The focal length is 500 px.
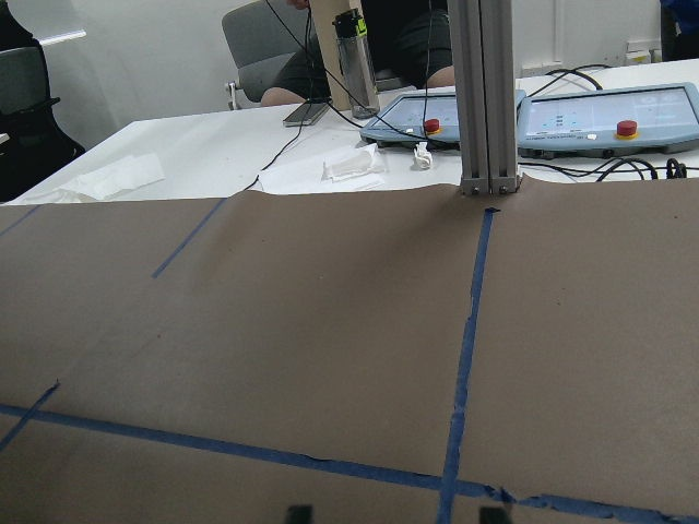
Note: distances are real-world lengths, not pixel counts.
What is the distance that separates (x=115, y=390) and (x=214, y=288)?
0.507ft

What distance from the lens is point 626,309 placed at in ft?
1.418

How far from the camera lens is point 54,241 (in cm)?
78.9

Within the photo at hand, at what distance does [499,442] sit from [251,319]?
0.279 m

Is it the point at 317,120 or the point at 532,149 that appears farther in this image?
the point at 317,120

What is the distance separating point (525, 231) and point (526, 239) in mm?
14

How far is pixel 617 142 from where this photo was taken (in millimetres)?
807

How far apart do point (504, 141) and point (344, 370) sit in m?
0.318

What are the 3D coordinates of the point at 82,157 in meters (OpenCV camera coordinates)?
(-0.767, -0.294, 1.442)

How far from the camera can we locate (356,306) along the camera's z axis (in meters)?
0.512

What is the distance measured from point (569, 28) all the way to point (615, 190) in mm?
1933

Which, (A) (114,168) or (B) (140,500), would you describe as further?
(A) (114,168)

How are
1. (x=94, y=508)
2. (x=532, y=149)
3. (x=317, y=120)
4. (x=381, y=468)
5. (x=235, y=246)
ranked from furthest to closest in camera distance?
(x=317, y=120)
(x=532, y=149)
(x=235, y=246)
(x=94, y=508)
(x=381, y=468)

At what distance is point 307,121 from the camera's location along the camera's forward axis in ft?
4.135

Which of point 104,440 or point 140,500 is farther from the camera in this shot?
point 104,440

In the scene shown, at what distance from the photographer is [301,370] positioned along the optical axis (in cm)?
45.8

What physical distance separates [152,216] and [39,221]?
244mm

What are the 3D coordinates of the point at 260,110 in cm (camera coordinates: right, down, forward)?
(-25.6, -42.5, 143.5)

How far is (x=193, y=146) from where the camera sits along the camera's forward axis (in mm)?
1311

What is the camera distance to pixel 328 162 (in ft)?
3.416

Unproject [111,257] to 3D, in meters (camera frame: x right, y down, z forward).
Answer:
(-0.335, -0.005, 0.709)

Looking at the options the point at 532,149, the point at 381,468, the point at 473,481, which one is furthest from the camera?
the point at 532,149

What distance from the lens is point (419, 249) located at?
1.854 ft
